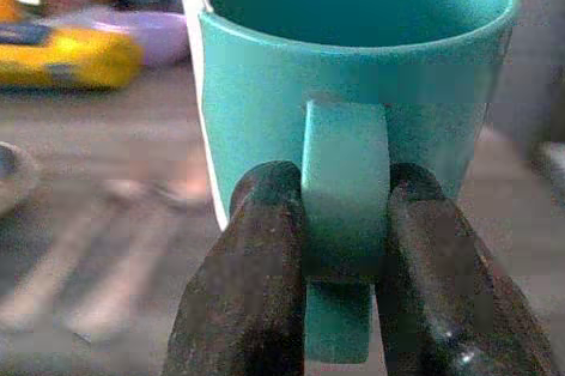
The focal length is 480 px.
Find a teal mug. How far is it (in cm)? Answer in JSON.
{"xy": [347, 55], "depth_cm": 8.6}
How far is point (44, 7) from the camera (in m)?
0.706
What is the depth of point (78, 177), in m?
0.341
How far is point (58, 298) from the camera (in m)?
0.239
